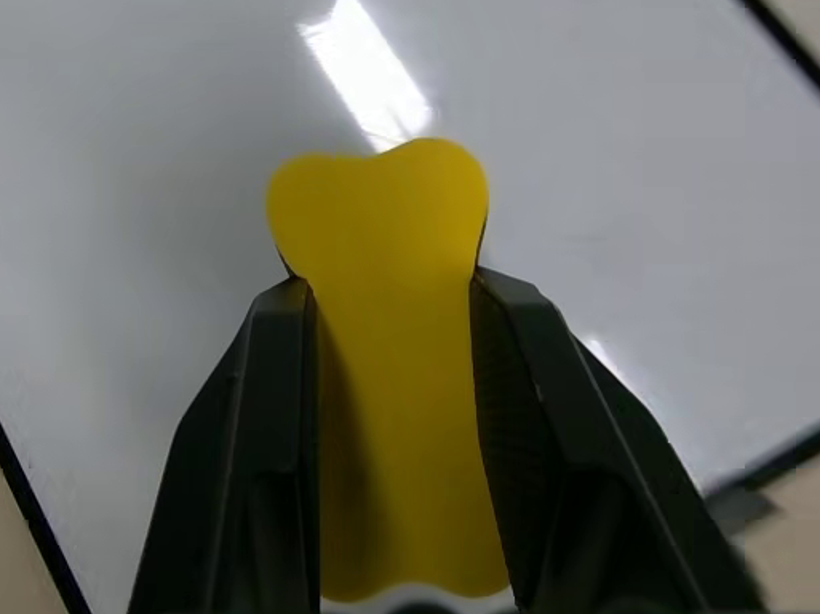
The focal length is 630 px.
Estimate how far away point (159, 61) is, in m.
0.16
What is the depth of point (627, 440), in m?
0.06
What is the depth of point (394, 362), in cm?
9.3
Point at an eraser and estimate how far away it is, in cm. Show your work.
Pixel: (374, 231)
Opposite edges: (374, 156), (396, 585)
Apparent size = sqrt((396 - 374)^2 + (585 - 156)^2) = 430 px
True size: about 6.3 cm
Depth = focal length * true size / apparent size = 630 * 6.3 / 430 = 9.2 cm
